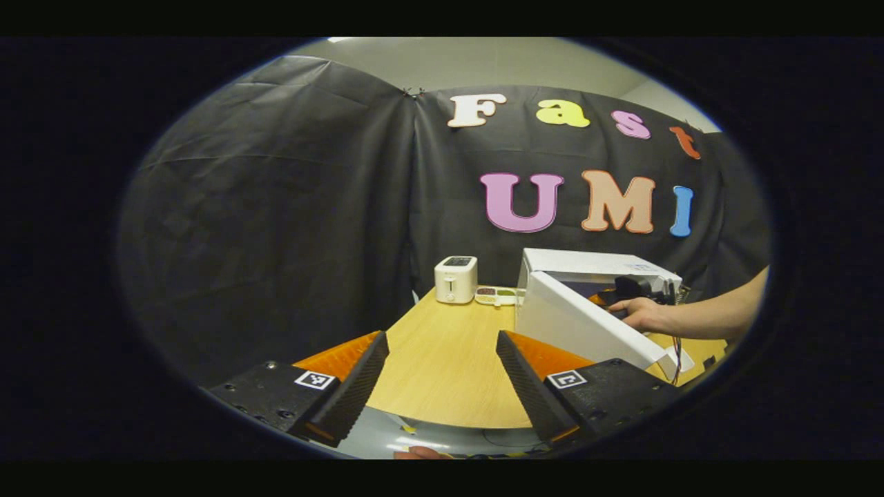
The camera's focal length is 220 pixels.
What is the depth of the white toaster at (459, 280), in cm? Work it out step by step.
Actual span ≈ 14.6 cm
Edge pixels: (434, 280), (477, 280)
Apparent span = 477 − 434 = 43 px
Distance from the camera = focal length × actual span ÷ apparent span = 220 × 14.6 ÷ 43 = 74.7 cm
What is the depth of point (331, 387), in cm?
6.2
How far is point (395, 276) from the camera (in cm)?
91.9
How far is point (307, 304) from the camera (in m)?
0.57
